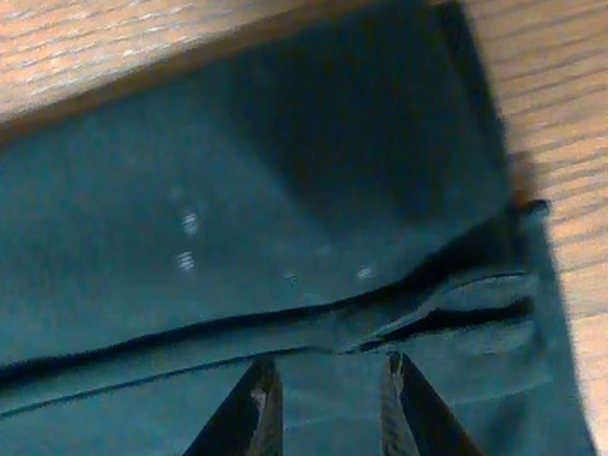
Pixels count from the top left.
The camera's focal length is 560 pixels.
### How far back from the lens is the flat shirt seen at (x=127, y=283)? Roughly is fine. Don't use digits.
One hundred fifty-seven millimetres

### How far back from the lens is the spot at pixel (x=33, y=256)? Roughly is fine. Don't use digits.
One hundred fifty-four millimetres

### How far back from the lens is the spot at pixel (x=584, y=186)? Roughly is fine. Don't use digits.
One hundred forty-nine millimetres

### How far back from the lens is the spot at pixel (x=502, y=146)? Roughly is fine. Don't use digits.
One hundred forty-five millimetres

### How far back from the lens is the spot at pixel (x=334, y=30)? Roughly is fine. Don't use digits.
One hundred thirty-two millimetres

### How far back from the lens is the spot at pixel (x=429, y=90)? Roughly is fine. Don't use digits.
One hundred thirty-four millimetres

